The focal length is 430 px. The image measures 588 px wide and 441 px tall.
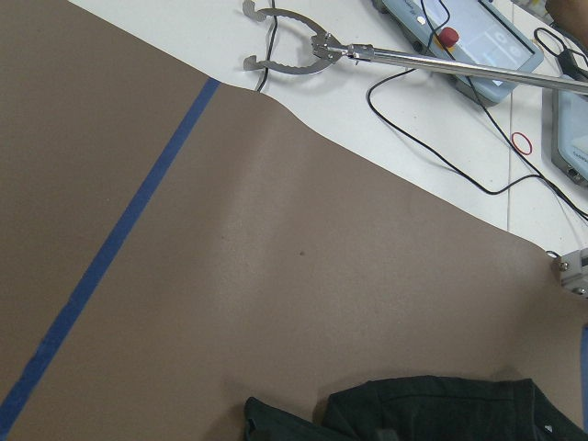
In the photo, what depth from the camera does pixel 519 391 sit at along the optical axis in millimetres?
325

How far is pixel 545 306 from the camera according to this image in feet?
1.278

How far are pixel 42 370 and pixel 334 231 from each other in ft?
0.705

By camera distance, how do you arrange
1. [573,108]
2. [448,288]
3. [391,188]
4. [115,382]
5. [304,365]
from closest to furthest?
[115,382]
[304,365]
[448,288]
[391,188]
[573,108]

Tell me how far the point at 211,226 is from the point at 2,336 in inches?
5.41

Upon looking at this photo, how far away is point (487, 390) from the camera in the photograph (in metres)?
0.324

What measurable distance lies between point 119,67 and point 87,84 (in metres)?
0.030

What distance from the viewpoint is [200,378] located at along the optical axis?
25.9cm

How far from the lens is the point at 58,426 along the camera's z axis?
0.733 feet

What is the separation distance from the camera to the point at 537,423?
0.322 meters

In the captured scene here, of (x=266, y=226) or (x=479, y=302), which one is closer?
(x=266, y=226)

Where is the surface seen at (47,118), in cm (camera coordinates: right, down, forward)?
(-17.0, -7.2, 29.4)

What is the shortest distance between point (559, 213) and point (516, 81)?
0.688 feet

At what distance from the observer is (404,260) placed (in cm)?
35.4

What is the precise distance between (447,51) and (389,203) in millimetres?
393

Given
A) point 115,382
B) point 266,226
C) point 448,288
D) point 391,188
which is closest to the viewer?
point 115,382

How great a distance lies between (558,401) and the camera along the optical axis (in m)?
0.350

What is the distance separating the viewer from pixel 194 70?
0.359 m

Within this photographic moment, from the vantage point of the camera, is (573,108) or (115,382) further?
(573,108)

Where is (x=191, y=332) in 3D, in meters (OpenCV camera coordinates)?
(-0.065, 0.069, 0.269)

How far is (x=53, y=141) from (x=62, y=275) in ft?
0.315

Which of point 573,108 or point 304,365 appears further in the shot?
point 573,108

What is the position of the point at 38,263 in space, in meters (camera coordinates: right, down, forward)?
(-0.152, 0.024, 0.253)
